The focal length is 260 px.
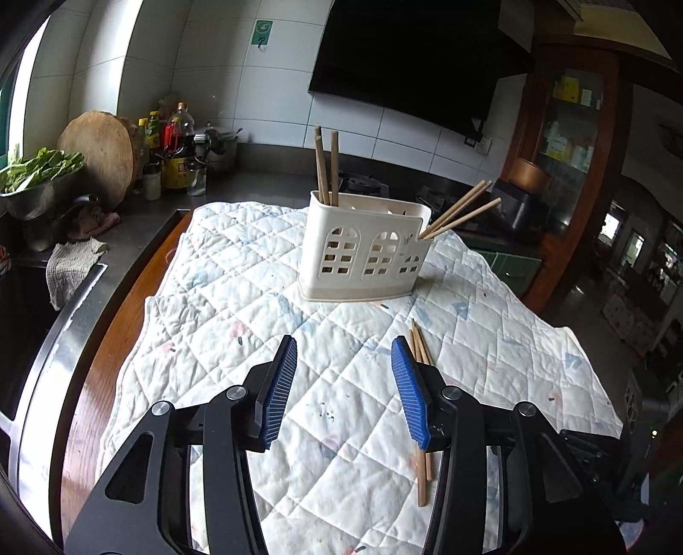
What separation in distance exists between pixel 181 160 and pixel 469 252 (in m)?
0.882

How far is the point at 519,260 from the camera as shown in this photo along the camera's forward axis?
3.301 ft

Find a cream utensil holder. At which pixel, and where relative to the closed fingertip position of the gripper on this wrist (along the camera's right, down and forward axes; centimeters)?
[363,252], offset (2.5, -6.6, 21.8)

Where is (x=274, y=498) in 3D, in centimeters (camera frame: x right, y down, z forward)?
(-5.7, 18.0, 15.1)

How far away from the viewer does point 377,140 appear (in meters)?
1.114

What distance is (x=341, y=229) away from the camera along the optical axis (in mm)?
321

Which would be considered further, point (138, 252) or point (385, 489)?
point (138, 252)

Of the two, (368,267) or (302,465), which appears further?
(368,267)

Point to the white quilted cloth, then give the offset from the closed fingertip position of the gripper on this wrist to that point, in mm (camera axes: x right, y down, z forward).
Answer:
(239, 290), offset (-150, -13, 226)

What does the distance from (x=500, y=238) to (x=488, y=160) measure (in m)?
0.597

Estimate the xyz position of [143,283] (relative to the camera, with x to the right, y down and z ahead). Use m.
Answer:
(-0.317, 0.012, 0.326)

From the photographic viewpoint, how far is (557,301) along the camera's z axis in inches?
43.28

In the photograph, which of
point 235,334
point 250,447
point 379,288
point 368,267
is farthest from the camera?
point 379,288

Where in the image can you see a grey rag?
[68,265]

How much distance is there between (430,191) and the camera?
112.4 centimetres

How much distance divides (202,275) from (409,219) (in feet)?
1.039

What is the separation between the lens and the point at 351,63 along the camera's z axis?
0.812 m

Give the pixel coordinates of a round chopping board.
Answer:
(100,157)

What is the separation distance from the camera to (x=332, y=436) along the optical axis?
214 millimetres

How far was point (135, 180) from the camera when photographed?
53.8cm

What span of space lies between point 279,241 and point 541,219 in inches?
47.61
